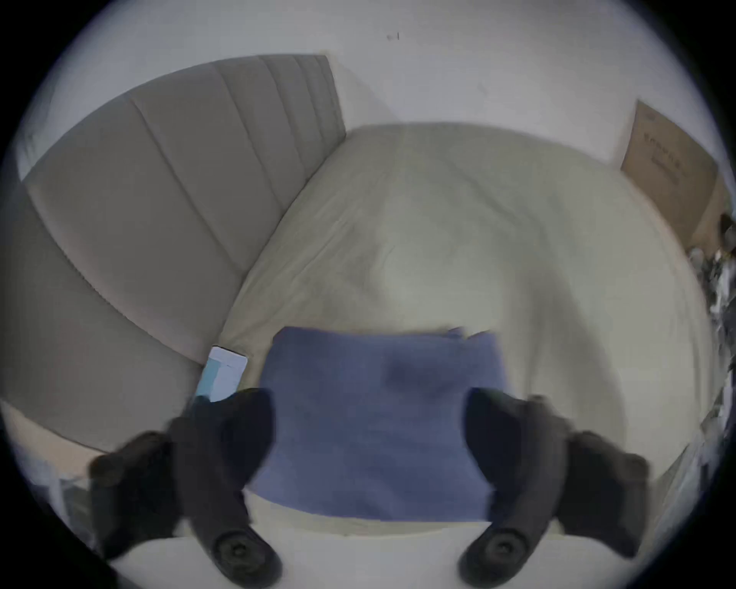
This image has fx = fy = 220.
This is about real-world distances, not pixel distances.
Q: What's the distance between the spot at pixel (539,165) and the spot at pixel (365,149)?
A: 20.3 inches
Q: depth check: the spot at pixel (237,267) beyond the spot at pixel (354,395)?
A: yes
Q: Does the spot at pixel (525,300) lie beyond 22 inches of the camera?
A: no
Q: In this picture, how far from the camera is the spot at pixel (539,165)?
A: 16.4 inches
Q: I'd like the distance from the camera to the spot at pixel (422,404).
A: 7.0 inches
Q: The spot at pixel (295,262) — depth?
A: 12.3 inches
